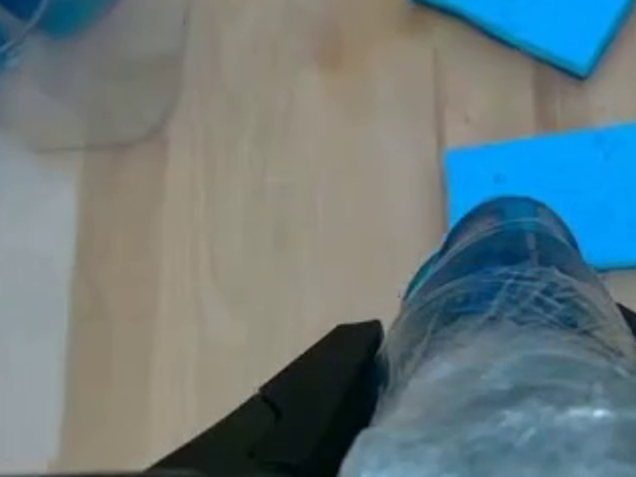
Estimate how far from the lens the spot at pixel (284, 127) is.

~34 cm.

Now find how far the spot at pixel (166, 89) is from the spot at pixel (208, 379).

~16 cm.

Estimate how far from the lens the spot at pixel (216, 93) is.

~35 cm.

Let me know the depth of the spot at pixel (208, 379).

~31 cm.

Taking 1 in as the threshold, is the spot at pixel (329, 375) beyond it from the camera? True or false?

True.

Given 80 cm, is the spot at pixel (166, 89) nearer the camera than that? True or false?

True.

